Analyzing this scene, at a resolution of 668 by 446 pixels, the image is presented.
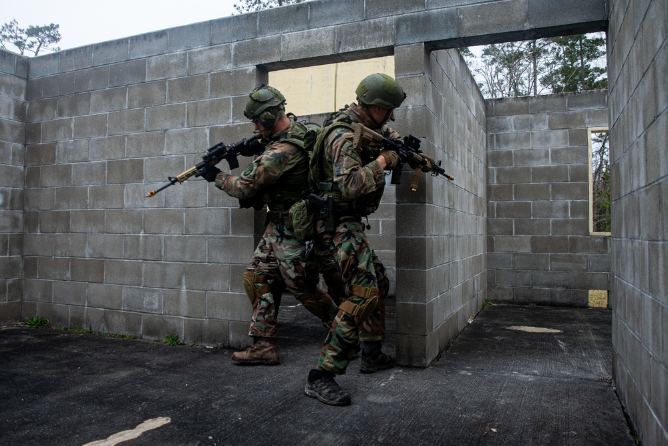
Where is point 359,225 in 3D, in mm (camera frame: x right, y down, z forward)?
(176, 14, 3461)

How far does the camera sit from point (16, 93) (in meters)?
5.45

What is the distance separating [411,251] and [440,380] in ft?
3.16

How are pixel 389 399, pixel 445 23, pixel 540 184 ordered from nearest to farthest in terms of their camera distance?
pixel 389 399 < pixel 445 23 < pixel 540 184

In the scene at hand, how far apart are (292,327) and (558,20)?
3781mm

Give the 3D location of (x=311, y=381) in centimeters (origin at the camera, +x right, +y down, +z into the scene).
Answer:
(-14, 101, 313)

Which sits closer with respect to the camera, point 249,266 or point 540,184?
point 249,266

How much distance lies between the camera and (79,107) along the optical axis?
522cm

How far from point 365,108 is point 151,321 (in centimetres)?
291

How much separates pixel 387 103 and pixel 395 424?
2.02 meters

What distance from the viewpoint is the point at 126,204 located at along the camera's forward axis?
4891 millimetres

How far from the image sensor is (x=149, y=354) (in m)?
4.21

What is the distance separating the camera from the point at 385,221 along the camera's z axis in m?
7.73

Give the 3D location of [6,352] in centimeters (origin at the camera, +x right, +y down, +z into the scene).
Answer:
(-282, 111, 423)

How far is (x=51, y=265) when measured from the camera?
5.31 m

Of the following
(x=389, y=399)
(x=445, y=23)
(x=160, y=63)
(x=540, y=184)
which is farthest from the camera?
(x=540, y=184)

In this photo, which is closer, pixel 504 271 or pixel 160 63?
pixel 160 63

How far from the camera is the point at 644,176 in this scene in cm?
235

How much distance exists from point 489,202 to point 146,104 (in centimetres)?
509

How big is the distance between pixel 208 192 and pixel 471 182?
3152 millimetres

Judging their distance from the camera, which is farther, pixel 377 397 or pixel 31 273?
pixel 31 273

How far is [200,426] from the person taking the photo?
8.73ft

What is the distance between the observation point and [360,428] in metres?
2.63
